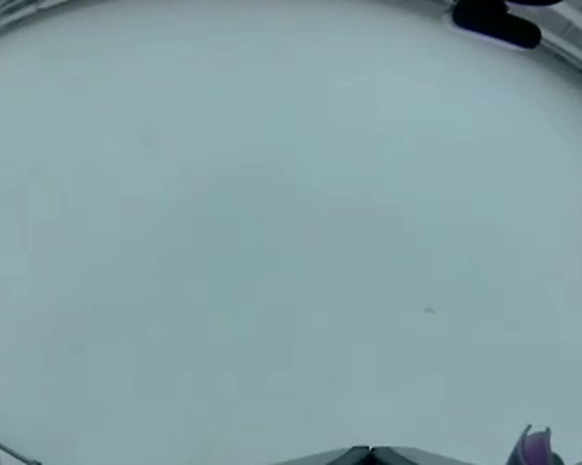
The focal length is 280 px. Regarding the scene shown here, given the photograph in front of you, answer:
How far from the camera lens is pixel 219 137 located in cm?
66.5

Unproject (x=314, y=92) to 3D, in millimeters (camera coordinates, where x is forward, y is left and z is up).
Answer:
(761, -50, 377)

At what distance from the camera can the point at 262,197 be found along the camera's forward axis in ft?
1.891

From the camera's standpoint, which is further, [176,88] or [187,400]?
[176,88]

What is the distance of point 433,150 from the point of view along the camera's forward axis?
67.0 cm

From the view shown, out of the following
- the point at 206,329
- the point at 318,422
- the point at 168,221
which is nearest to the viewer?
the point at 318,422

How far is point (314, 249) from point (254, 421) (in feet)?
1.015

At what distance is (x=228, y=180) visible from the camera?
0.598 metres

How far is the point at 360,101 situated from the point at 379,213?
0.368 meters

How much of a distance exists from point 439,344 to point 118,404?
0.558 meters

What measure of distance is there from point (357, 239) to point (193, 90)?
60.2 cm

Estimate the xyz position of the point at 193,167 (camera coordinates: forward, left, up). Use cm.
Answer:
(61.9, 20.6, 14.0)

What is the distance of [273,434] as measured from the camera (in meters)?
0.359

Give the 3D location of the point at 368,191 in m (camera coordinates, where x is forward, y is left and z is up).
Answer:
(0.590, -0.159, 0.091)

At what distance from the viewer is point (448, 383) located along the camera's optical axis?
38.7 centimetres

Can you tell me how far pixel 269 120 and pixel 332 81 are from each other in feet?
0.820

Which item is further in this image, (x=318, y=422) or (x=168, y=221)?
(x=168, y=221)

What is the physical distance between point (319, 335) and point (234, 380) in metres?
0.155

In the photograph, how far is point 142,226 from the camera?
545 millimetres

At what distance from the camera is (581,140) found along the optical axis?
2.676ft

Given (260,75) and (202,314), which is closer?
(202,314)

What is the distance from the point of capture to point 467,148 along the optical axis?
688 millimetres

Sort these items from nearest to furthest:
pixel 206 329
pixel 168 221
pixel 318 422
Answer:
pixel 318 422 < pixel 206 329 < pixel 168 221
